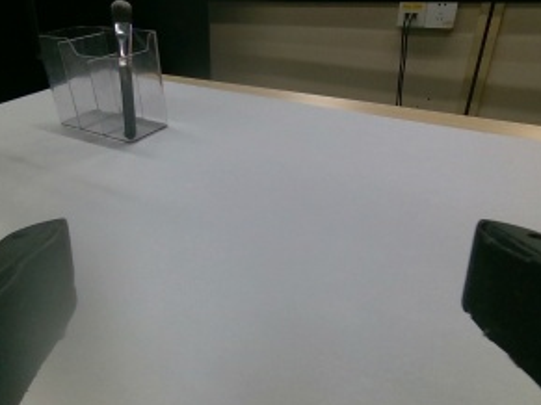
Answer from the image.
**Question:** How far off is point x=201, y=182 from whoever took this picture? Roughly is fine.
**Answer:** about 0.33 m

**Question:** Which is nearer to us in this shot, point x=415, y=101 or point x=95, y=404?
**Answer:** point x=95, y=404

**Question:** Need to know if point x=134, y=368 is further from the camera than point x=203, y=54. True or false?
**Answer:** false

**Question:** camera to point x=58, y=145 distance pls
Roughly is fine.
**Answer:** about 0.40 m

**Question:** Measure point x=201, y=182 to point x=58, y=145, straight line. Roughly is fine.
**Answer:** about 0.19 m

